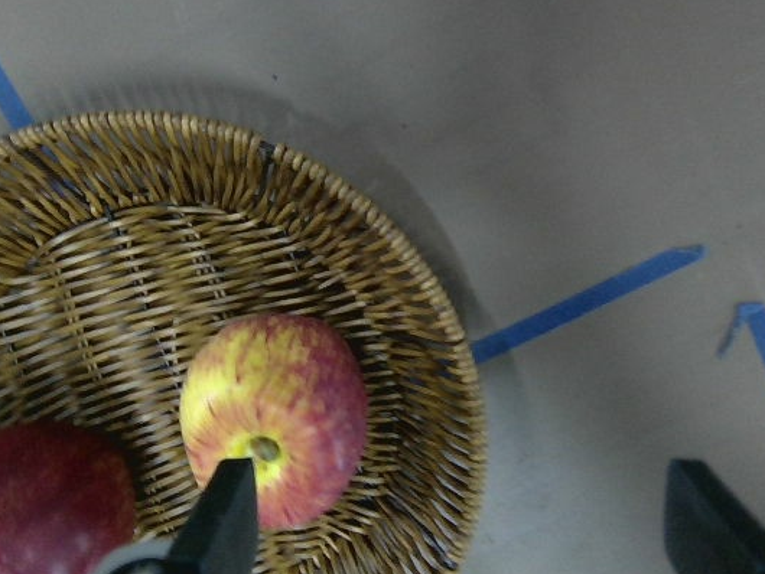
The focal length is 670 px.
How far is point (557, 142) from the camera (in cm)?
25.9
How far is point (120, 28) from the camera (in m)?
0.25
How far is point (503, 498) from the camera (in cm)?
28.9
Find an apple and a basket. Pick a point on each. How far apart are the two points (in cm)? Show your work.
Apple: at (273, 391), depth ≈ 21.7 cm
Basket: at (95, 243), depth ≈ 25.6 cm
Difference across the image ≈ 9.0 cm
Depth difference = 25.6 − 21.7 = 3.9 cm
Total distance = √(difference across the image² + depth difference²) = √(9.0² + 3.9²) = 9.8 cm
